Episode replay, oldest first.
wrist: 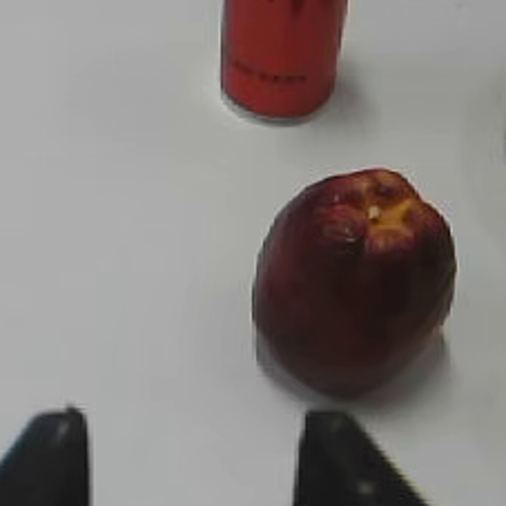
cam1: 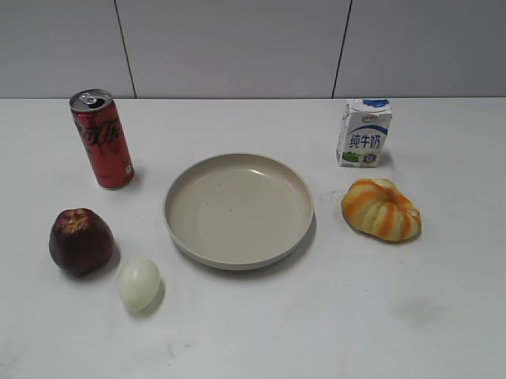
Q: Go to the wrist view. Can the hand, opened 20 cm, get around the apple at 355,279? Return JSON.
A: {"result": true}
